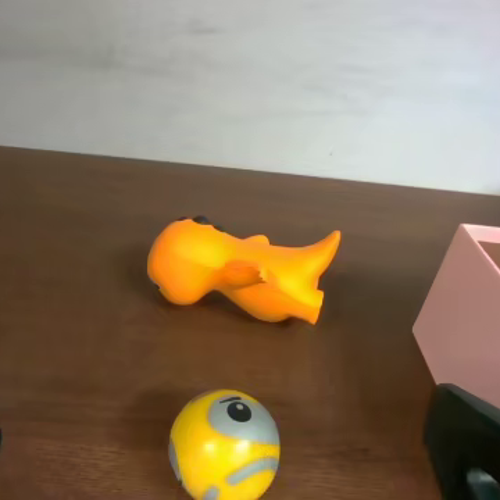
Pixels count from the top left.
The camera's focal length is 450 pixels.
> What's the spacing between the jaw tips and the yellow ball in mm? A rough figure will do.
136 mm
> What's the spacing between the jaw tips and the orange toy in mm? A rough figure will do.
229 mm
